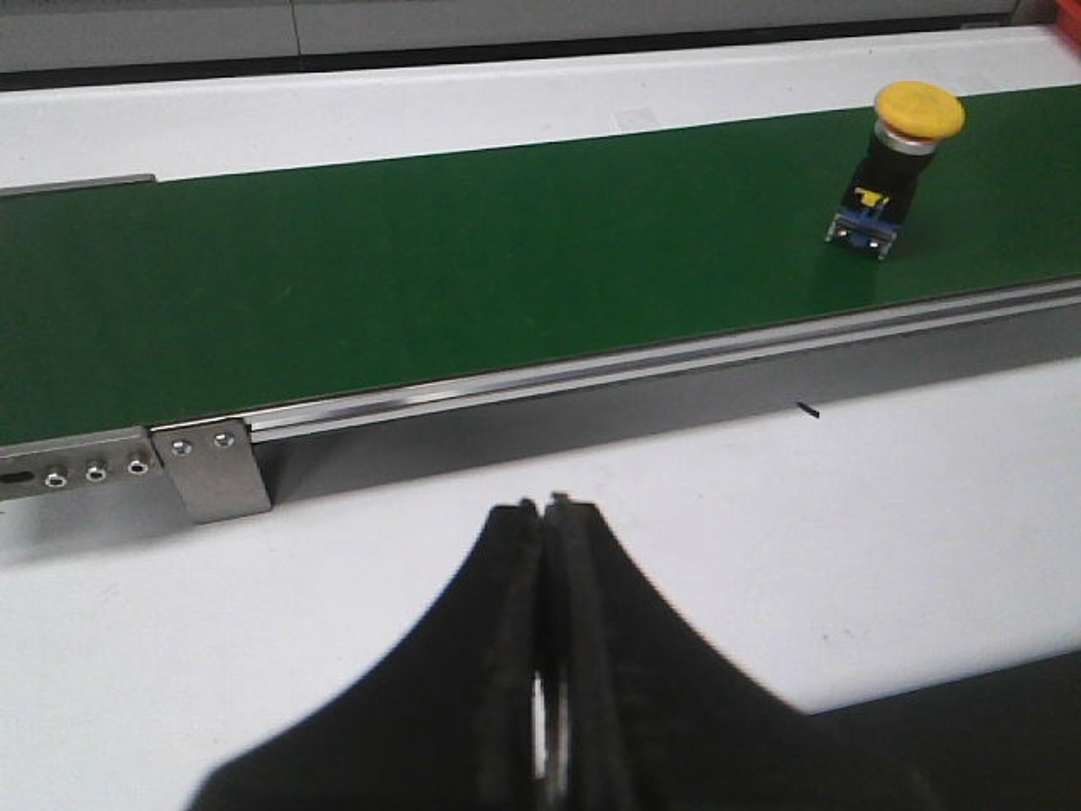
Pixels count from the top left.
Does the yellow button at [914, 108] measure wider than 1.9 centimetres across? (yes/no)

Yes

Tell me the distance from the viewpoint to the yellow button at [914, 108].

36 centimetres from the camera.

